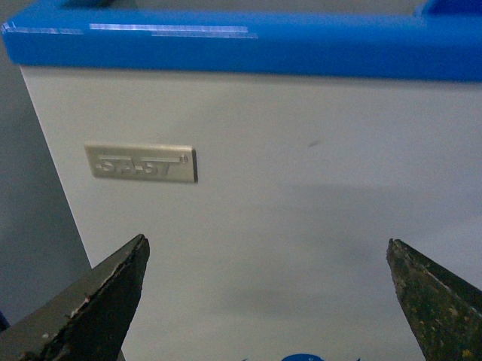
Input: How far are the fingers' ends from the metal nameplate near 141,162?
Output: 5.7 inches
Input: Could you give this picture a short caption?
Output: Pale panel with bright blue trim
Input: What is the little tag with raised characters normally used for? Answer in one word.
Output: Identification
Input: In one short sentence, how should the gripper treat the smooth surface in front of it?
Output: Touch it gently so that it doesn't get scratched.
